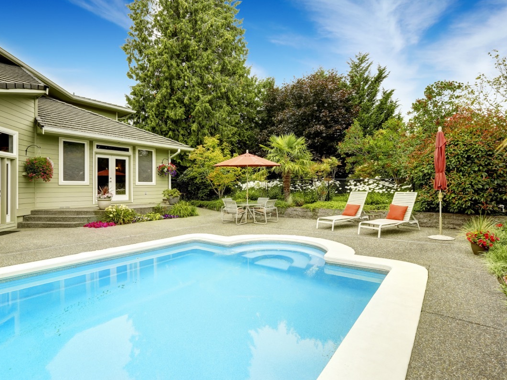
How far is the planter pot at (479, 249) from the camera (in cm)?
534.4
